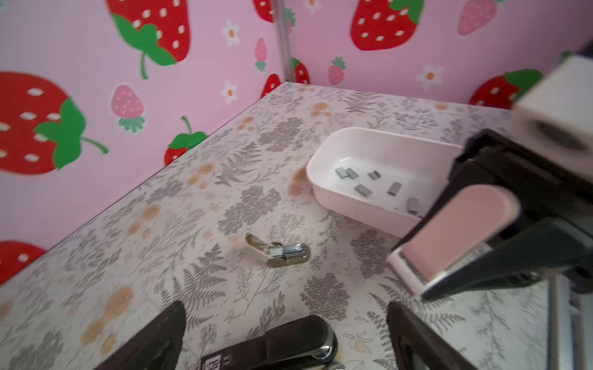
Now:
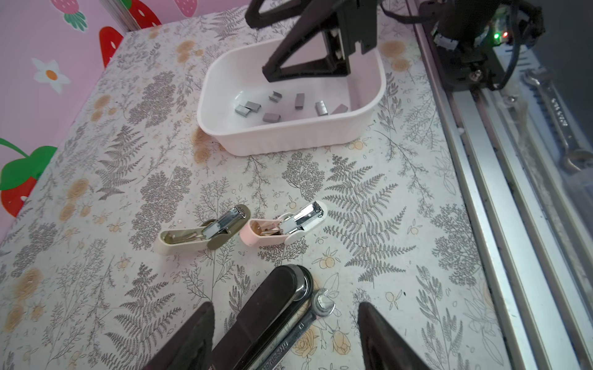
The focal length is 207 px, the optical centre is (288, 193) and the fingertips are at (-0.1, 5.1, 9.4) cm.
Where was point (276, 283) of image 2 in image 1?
[308, 327]
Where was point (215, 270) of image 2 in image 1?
[262, 284]
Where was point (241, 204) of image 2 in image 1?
[306, 244]
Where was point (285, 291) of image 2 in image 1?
[312, 340]
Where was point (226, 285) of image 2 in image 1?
[264, 301]
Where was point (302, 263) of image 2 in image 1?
[334, 328]
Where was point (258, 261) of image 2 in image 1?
[298, 300]
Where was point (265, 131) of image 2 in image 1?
[354, 201]
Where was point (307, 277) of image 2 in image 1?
[333, 344]
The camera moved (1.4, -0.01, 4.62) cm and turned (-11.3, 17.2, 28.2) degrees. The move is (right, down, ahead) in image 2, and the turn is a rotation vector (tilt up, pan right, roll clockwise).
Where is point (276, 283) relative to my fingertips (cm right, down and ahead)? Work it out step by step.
In image 1: (308, 327)
Lens distortion: small, but non-square pixels can throw off triangulation
Depth by eye ≈ 18.1 cm
Right of the camera ≈ -1.0 cm
Down from the camera ≈ 7.3 cm
Offset = (right, down, depth) − fingertips = (-1.0, 7.3, 18.1) − (-0.1, 5.1, 9.4) = (-0.9, 2.2, 8.7) cm
Is that point where the fingertips would close? no
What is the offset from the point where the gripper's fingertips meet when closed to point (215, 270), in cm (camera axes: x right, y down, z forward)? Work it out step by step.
In image 1: (262, 284)
Lens distortion: small, but non-square pixels can throw off triangulation
Depth by eye ≈ 26.1 cm
Right of the camera ≈ -9.1 cm
Down from the camera ≈ 9.1 cm
Offset = (right, down, depth) − fingertips = (-9.1, 9.1, 26.1) − (-0.1, 5.1, 9.4) = (-9.0, 4.0, 16.7) cm
Is that point where the fingertips would close? no
